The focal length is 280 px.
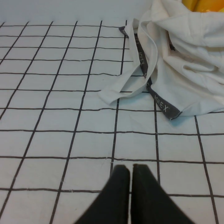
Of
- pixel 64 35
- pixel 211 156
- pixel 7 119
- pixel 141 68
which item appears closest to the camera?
pixel 211 156

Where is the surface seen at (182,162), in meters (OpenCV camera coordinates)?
(0.073, 0.052, 0.289)

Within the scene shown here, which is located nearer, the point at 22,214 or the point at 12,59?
the point at 22,214

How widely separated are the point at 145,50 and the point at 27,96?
174 millimetres

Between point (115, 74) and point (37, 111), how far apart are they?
0.414ft

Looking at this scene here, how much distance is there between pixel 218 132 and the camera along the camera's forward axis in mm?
318

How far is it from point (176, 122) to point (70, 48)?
0.24 m

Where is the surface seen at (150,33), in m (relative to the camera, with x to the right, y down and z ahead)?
(0.055, -0.112, 0.403)

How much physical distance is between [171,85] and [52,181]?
185mm

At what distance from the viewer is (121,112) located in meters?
0.35

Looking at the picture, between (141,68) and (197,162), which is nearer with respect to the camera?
(197,162)

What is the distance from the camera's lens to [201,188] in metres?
0.27

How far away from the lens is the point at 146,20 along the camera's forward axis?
40.7 centimetres

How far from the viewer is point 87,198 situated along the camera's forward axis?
263 mm

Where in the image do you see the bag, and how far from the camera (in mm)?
(204, 62), 360 mm

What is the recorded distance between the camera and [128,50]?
0.47m

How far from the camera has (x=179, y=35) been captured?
354mm

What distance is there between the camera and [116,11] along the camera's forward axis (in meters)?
0.54
